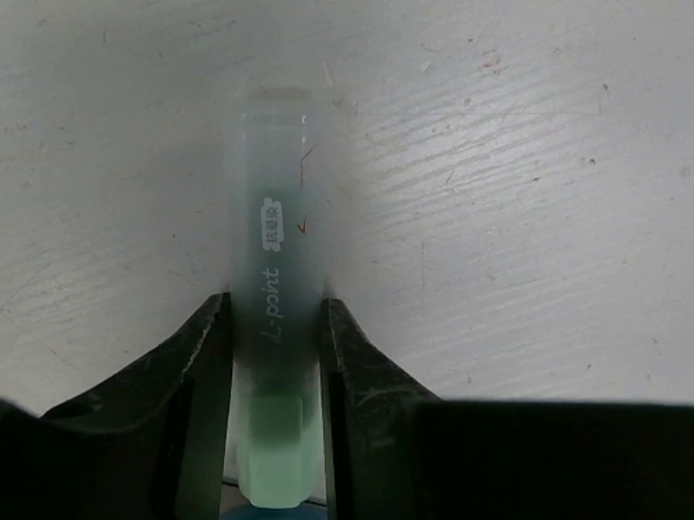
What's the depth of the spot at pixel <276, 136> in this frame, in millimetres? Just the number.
121
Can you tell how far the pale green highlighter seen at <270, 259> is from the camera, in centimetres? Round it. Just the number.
13
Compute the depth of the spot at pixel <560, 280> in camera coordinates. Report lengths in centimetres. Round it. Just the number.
15
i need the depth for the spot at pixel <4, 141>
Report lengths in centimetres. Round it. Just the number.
13
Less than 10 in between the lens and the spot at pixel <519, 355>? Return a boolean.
True
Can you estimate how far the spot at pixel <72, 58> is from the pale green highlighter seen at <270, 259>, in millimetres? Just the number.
65
